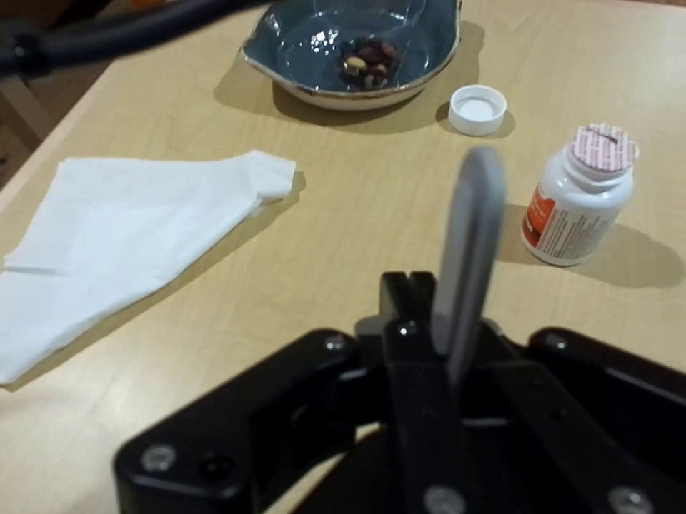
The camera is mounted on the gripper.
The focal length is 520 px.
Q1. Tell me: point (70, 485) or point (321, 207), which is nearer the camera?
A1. Pretty sure it's point (70, 485).

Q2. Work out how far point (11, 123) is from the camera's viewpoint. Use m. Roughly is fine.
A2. Its depth is about 0.60 metres.

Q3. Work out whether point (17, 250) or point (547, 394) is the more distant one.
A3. I'd go with point (17, 250).

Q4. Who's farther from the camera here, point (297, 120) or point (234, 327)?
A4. Point (297, 120).

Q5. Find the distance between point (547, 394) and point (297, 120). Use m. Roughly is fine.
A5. They're about 0.39 metres apart.

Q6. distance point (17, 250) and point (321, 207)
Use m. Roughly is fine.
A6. Just about 0.23 metres.

